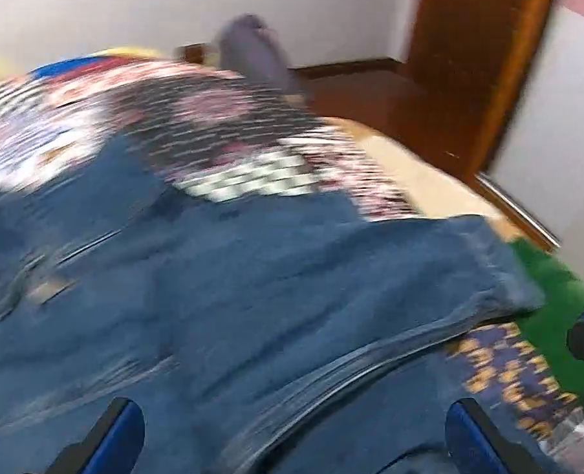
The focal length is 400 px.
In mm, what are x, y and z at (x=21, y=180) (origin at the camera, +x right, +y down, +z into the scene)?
(-261, -65, 321)

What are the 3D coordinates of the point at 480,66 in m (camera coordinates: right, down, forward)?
(0.882, -0.844, 1.636)

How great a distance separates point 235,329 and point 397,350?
103 millimetres

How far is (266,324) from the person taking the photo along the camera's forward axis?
0.249 meters

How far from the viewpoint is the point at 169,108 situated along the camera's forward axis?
1.538ft

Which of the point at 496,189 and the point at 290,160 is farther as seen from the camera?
the point at 496,189

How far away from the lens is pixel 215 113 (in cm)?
46.8

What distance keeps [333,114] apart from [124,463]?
5.649ft

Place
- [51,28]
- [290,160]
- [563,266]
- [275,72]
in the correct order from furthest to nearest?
[275,72] > [51,28] > [290,160] > [563,266]

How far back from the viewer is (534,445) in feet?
0.635

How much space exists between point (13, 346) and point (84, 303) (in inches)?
2.53

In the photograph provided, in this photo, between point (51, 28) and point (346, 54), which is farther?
point (346, 54)

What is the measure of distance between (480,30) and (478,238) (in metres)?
1.764

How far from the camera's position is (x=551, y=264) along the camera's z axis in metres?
0.298

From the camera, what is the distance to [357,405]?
0.701ft

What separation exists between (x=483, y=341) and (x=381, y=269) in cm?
9.5

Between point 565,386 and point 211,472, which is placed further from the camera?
point 565,386

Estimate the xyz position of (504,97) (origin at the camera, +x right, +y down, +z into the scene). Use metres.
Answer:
(0.643, -0.450, 1.054)

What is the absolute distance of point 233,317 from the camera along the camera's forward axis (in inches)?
10.07

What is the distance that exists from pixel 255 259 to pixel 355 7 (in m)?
1.933

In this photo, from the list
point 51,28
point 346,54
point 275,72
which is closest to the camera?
point 51,28

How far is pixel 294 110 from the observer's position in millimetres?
497

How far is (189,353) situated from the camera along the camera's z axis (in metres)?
0.238
